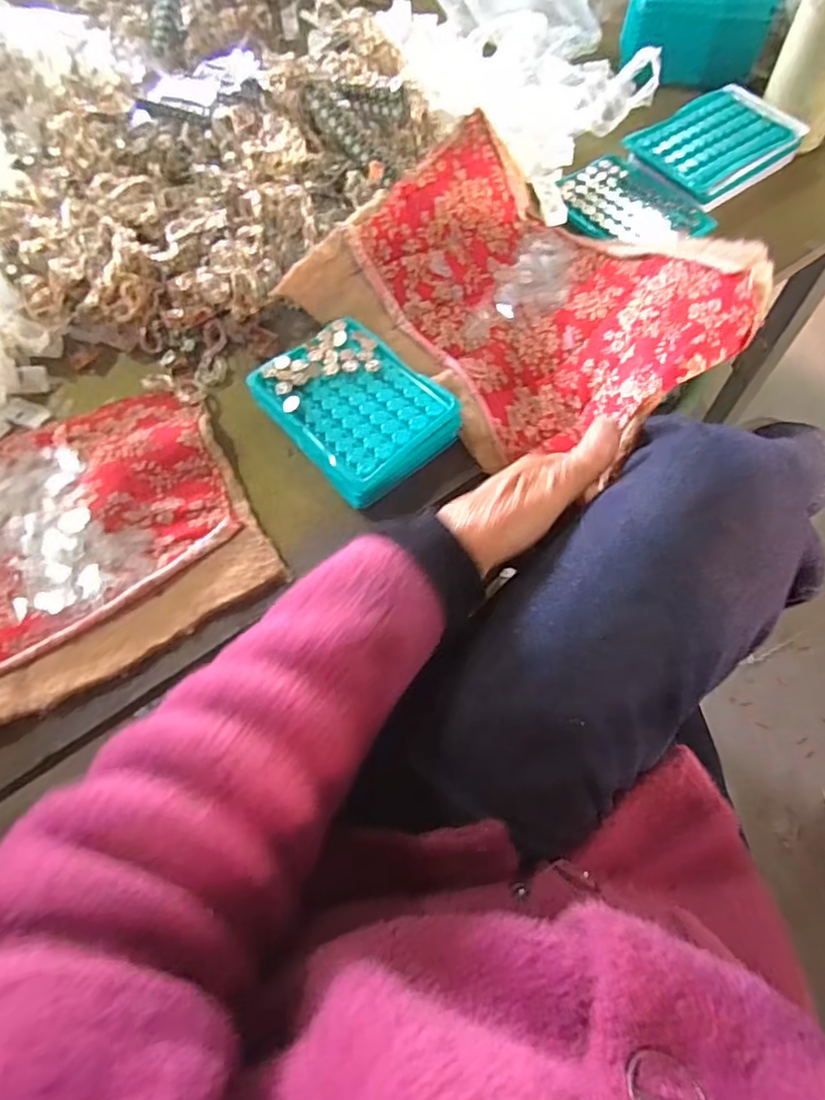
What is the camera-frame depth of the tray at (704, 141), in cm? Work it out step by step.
Opposite edges: (623, 145), (808, 130)
True size parallel to the image plane ≈ 17.1 cm
Size in pixels = √((808 - 623)² + (145 - 130)²) = 186 px
Focal length ≈ 590 px
Depth = focal length × true size / size in pixels = 590 × 17.1 / 186 = 54.2 cm
